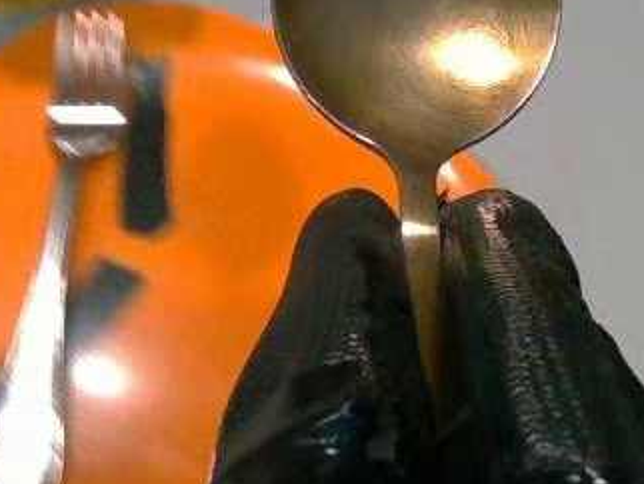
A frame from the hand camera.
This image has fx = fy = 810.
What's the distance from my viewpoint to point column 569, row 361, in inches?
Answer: 3
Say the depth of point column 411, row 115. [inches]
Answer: 5
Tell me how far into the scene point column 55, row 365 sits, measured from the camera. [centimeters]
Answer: 24
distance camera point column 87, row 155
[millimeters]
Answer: 292
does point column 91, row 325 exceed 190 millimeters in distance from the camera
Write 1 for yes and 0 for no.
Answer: 1
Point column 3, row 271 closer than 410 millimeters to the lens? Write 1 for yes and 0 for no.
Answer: 1
